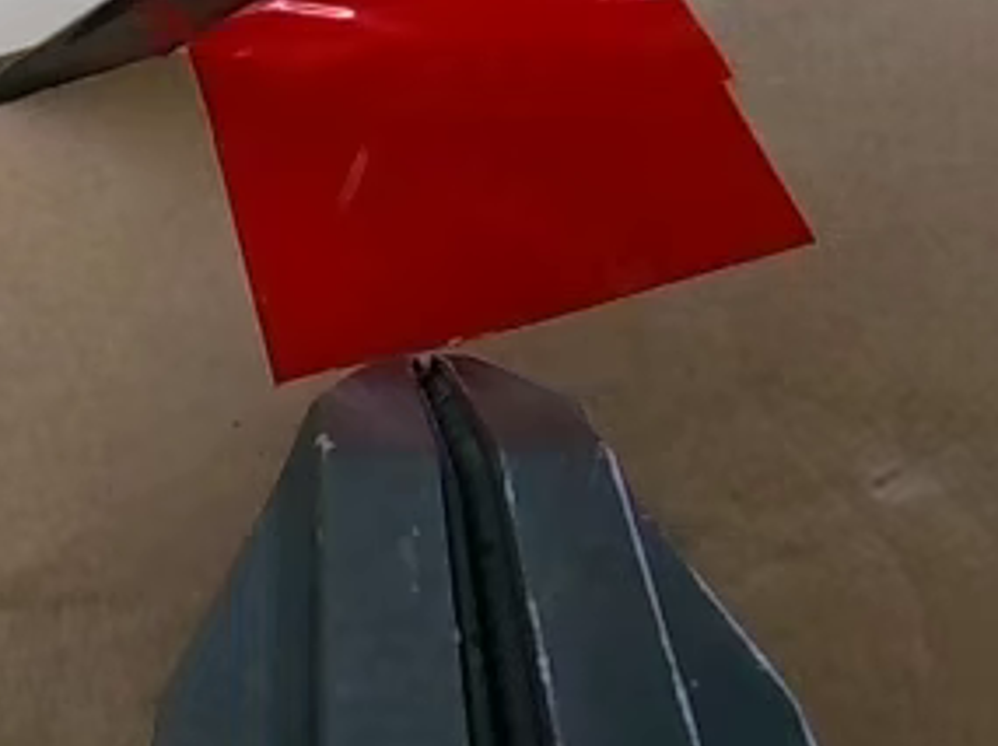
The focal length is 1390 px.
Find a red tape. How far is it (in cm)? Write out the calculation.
Location: (481, 134)
Endpoints: (234, 202), (721, 59)
Apparent span = √((721 − 234)² + (202 − 59)²) = 508 px
True span ≈ 4.4 cm
Distance = focal length × true span / apparent span = 1390 × 4.4 / 508 = 12.0 cm
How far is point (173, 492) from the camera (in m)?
0.104
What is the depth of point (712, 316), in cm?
10.8
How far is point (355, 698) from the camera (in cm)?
6.1
